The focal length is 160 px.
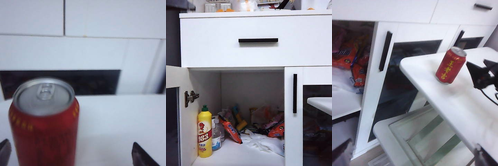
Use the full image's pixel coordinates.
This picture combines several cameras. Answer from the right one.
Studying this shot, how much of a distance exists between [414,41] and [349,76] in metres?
0.376

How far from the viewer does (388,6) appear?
0.424m

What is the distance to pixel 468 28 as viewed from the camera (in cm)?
73.9

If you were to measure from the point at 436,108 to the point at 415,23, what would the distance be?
287mm

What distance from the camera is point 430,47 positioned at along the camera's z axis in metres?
0.665

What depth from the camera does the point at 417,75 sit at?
1.649 feet

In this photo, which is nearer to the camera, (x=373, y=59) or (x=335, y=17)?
(x=335, y=17)

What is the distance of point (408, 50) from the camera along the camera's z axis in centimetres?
59.4

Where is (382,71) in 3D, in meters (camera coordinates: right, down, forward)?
(-0.116, -0.043, 0.584)

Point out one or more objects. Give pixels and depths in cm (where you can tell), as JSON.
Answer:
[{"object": "can", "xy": [451, 65], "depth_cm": 46.2}, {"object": "white glass-topped stand", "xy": [419, 138]}]

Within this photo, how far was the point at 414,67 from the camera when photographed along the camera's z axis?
0.530 m

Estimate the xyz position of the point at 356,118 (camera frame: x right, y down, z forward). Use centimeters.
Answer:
(-39.2, 23.7, 109.2)

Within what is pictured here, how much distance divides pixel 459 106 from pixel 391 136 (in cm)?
41.3

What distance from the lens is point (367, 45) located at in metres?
0.824

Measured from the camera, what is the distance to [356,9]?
1.248ft

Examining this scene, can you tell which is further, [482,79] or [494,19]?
[494,19]

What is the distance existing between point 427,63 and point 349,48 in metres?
0.400

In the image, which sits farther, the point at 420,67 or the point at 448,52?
the point at 420,67
